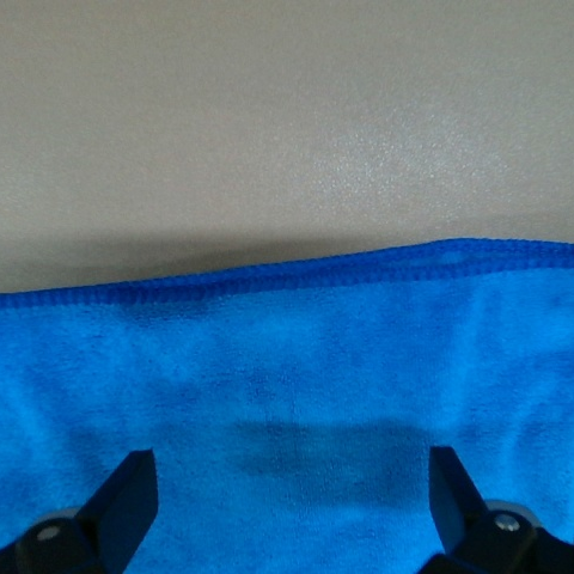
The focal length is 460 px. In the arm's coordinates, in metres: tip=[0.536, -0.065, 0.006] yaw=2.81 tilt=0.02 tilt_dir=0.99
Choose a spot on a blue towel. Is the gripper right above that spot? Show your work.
Blue towel: at (289, 391)
Where the gripper would land: (294, 445)
Error right in the picture: about -0.001 m
Error up in the picture: about 0.022 m
Picture right, in the arm's axes = (cos(yaw), sin(yaw)) = (cos(2.81), sin(2.81)) = (-0.946, 0.326)
Picture up, in the arm's axes = (-sin(yaw), cos(yaw)) = (-0.326, -0.946)
Move = error right * picture right + error up * picture up = -0.001 * (-0.946, 0.326) + 0.022 * (-0.326, -0.946) = (-0.006, -0.021) m
Goal = tip + move = (0.536, -0.065) + (-0.006, -0.021) = (0.530, -0.086) m
Length of the move = sqrt((-0.006)^2 + (-0.021)^2) = 0.022 m
Lined up (within 0.02 m)? 0.022 >= 0.02, so no
